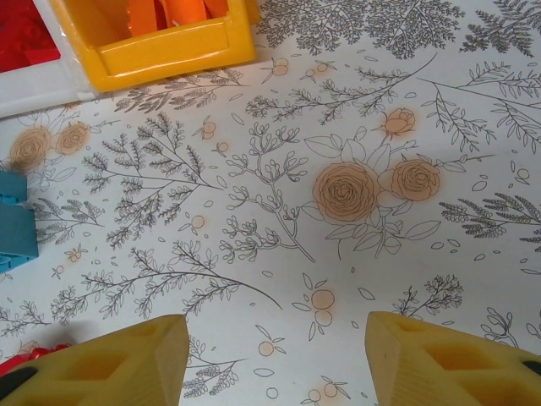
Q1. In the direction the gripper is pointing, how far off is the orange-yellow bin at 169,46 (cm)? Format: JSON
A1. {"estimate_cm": 17.2}

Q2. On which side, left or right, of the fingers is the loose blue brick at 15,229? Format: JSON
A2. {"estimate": "left"}

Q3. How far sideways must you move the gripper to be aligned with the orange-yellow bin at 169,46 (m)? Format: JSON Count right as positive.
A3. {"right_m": -0.069}

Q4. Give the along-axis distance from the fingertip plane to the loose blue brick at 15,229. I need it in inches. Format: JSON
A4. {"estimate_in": 5.3}

